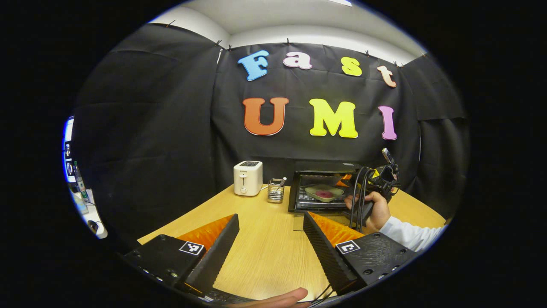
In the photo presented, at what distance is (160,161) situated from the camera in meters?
0.544

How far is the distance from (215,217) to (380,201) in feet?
1.598

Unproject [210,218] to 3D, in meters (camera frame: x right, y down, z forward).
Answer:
(-0.210, 0.239, 0.385)

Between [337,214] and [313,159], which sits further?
[313,159]

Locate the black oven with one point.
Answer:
(320,188)

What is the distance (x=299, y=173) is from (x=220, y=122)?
66.2 centimetres

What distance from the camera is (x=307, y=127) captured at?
81.5 centimetres

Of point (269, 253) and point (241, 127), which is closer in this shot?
point (269, 253)

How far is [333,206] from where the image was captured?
44.1cm

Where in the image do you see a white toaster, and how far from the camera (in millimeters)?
(248, 178), 585 millimeters

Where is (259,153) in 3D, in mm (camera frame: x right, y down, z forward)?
(-77, -24, 860)

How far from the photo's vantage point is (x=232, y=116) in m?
0.839

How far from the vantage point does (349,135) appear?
0.771 metres

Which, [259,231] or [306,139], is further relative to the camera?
[306,139]

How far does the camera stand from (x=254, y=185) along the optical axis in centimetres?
59.7

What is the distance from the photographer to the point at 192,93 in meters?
0.656

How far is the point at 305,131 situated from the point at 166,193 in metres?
0.930

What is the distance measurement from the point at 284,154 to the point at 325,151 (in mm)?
258

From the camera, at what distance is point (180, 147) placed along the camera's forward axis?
25.42 inches

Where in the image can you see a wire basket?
(275, 191)
